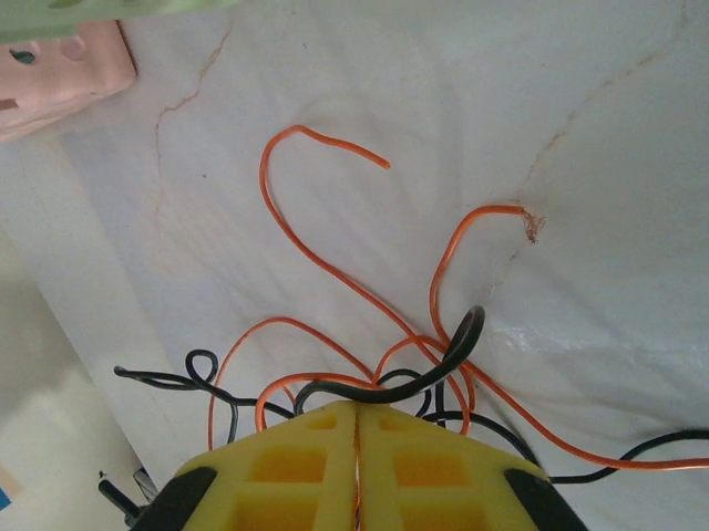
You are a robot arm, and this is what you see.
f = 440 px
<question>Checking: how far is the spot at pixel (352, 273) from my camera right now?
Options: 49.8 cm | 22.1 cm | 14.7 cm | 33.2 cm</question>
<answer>14.7 cm</answer>
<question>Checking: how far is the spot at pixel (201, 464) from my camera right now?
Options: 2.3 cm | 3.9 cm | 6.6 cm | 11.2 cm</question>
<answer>6.6 cm</answer>
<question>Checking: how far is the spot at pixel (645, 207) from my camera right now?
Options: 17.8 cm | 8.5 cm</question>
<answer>8.5 cm</answer>
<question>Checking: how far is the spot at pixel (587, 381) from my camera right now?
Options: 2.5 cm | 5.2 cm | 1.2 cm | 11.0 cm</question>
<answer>11.0 cm</answer>
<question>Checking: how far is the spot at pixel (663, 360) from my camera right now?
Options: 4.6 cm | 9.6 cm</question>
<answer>9.6 cm</answer>
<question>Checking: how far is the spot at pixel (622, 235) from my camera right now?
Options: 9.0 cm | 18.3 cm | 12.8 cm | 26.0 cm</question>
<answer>9.0 cm</answer>
